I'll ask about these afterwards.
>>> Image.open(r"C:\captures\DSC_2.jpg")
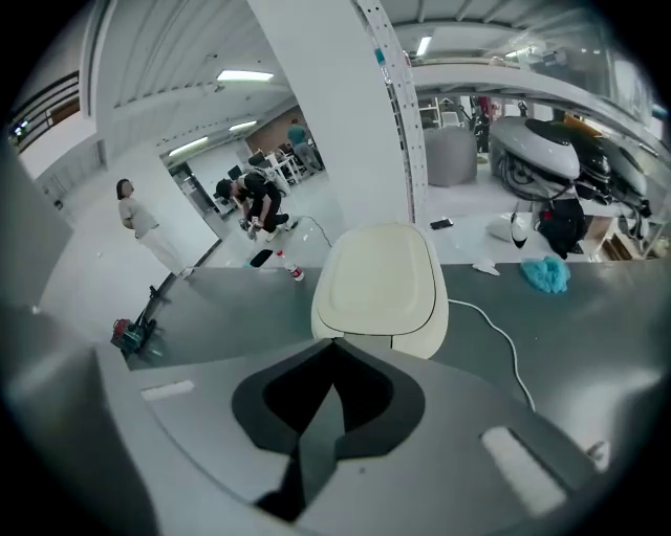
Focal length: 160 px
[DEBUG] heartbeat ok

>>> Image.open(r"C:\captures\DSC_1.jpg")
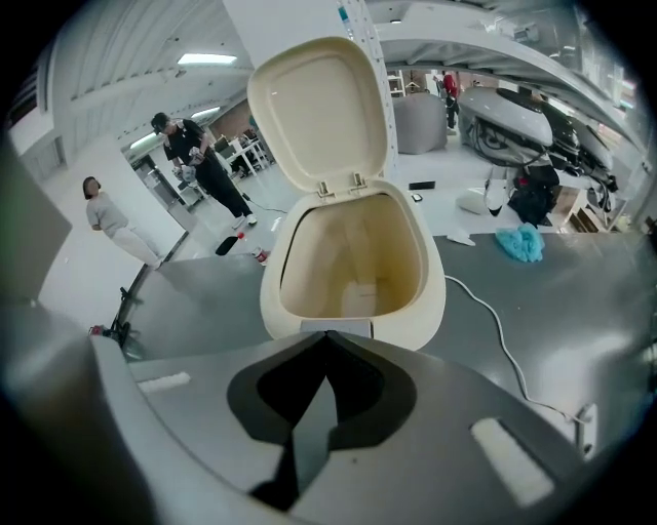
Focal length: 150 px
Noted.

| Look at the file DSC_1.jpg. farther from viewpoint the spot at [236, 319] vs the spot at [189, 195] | the spot at [189, 195] |
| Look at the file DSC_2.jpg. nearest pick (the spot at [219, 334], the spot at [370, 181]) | the spot at [370, 181] |
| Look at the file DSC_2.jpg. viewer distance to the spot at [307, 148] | 143 in |
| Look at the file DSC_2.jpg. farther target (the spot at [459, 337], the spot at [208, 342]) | the spot at [208, 342] |
